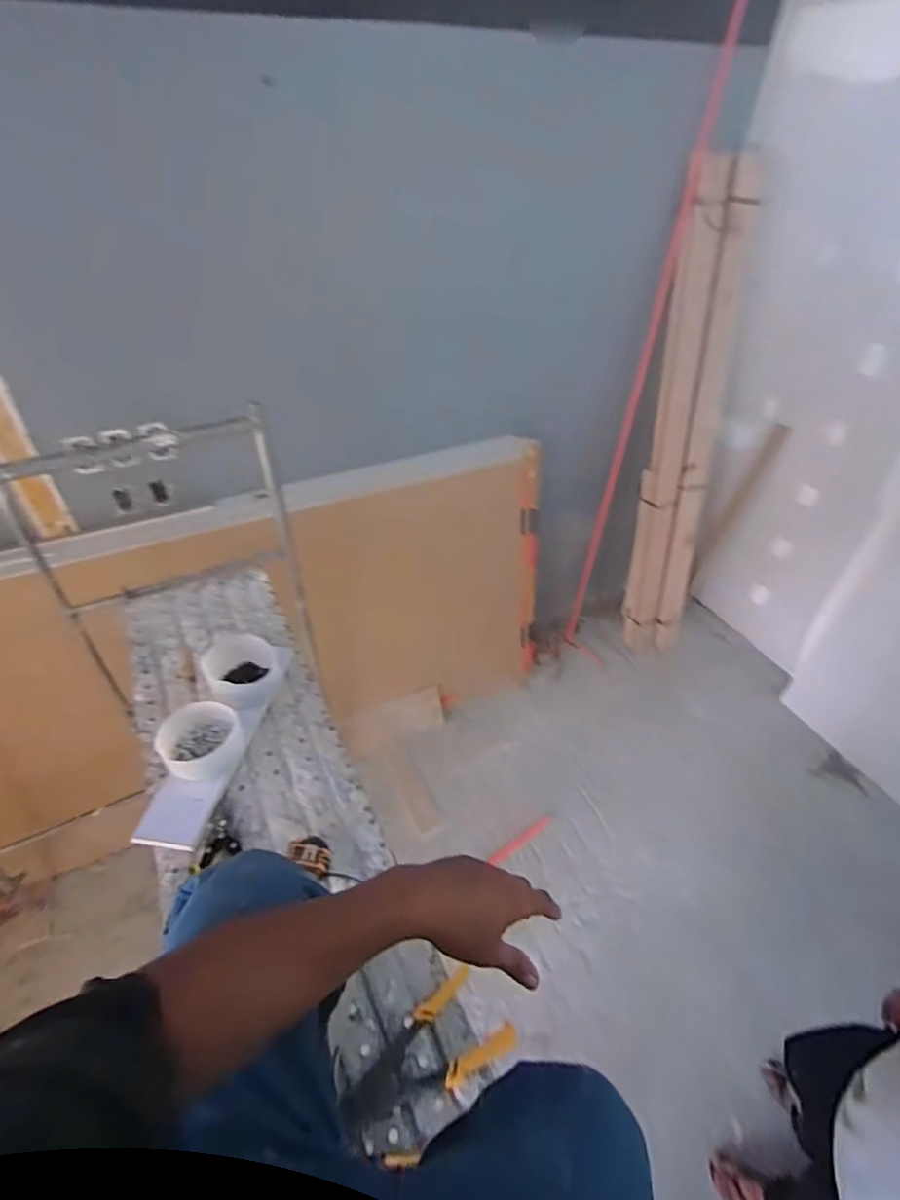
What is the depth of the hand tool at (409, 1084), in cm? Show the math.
Edge pixels: (507, 1021), (381, 1160)
Real size across the view ≈ 26.2 cm
Apparent size = √((507 - 381)² + (1160 - 1021)²) = 188 px
Focal length ≈ 560 px
Distance = focal length · real size / apparent size = 560 · 26.2 / 188 = 78.0 cm
